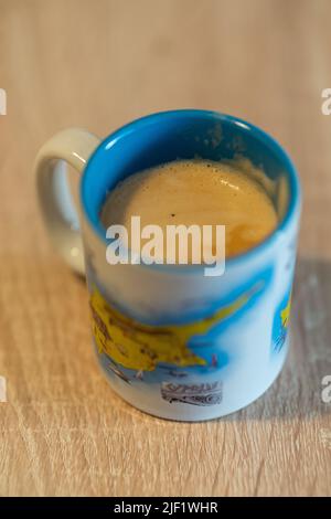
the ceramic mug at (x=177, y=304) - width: 0.081 metres
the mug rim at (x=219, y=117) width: 0.079 metres
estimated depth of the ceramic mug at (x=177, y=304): 0.433 metres
